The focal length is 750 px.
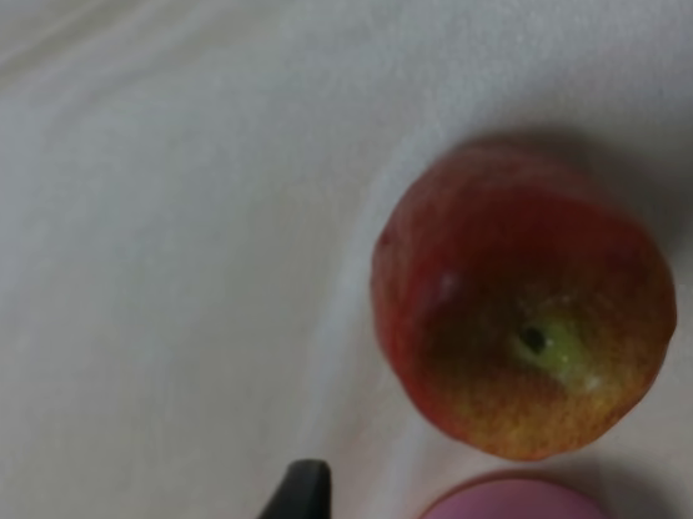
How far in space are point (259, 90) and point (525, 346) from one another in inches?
4.08

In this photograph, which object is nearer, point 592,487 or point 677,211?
point 677,211

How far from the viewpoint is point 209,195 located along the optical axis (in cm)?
22.7

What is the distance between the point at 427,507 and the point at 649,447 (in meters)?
0.078

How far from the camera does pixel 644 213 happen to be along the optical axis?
22.8cm

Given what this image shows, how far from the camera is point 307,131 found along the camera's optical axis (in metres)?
0.220

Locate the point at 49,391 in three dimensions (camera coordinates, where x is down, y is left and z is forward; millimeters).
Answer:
(43, 96, 249)

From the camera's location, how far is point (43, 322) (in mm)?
240

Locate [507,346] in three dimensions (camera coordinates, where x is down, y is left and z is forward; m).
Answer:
(0.020, -0.037, 0.173)

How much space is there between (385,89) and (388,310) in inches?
2.79

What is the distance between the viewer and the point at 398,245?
0.611 ft

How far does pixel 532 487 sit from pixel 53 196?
17.8cm

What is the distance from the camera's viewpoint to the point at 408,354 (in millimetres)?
174

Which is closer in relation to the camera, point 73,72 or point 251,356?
point 73,72

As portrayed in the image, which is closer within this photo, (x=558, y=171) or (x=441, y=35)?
(x=558, y=171)

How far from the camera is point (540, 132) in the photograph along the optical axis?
220mm

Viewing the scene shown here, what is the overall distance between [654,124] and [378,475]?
143 millimetres

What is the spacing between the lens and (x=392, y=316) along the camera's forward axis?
0.582 feet

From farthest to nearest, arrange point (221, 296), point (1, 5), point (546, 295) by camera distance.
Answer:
point (221, 296), point (1, 5), point (546, 295)

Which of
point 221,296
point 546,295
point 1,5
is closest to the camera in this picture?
point 546,295

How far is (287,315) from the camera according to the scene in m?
0.239

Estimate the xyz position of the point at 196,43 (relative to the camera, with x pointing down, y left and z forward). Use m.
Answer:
(-0.060, 0.041, 0.212)
